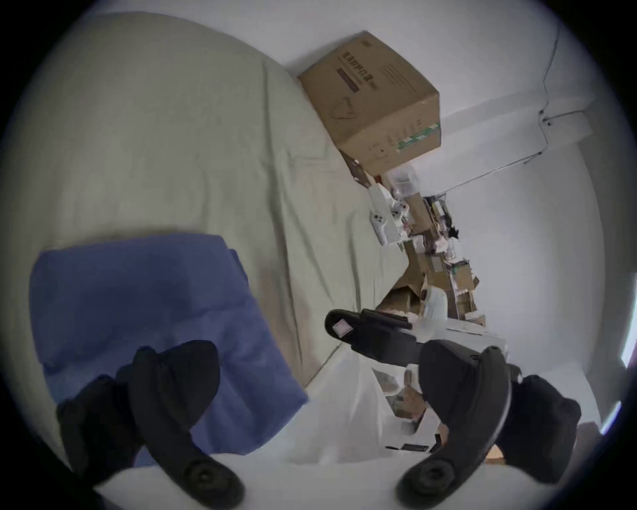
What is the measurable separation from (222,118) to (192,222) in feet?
0.71

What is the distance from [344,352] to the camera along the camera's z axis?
0.997ft

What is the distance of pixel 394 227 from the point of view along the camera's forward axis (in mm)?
733

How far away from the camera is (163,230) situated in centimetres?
14.6

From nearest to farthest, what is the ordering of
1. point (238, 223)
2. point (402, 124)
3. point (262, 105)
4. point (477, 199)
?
point (238, 223) < point (262, 105) < point (402, 124) < point (477, 199)

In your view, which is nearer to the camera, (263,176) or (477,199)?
(263,176)

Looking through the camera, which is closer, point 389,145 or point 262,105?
point 262,105

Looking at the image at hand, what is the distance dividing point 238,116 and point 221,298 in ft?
1.11

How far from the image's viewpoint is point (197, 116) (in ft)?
0.66

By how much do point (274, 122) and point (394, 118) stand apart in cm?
50.7

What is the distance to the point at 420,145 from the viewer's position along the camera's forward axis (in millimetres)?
811

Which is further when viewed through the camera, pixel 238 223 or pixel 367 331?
pixel 238 223

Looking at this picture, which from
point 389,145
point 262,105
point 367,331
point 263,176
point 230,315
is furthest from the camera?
point 389,145

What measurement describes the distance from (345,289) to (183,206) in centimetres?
31.2

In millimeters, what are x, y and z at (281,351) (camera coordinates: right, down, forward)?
(-45, 118, 211)

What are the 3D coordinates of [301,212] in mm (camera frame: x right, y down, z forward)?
(-32, -79, 338)

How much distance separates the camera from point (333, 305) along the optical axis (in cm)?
32.8

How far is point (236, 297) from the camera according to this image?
16.3cm

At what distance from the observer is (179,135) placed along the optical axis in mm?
174

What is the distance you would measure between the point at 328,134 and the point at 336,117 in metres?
0.11

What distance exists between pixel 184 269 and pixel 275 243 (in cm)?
14.3

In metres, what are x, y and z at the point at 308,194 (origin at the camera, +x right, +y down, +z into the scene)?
(-0.021, -0.129, 0.383)

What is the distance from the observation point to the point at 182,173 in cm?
17.4
